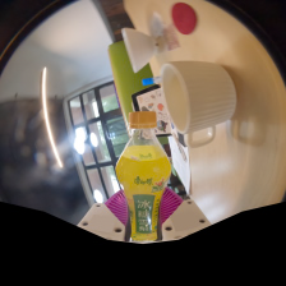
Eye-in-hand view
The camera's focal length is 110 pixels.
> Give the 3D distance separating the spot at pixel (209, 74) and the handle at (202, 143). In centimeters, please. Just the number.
9.5
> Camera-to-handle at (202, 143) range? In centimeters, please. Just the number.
14.4
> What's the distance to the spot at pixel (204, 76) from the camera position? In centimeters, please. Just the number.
8.6
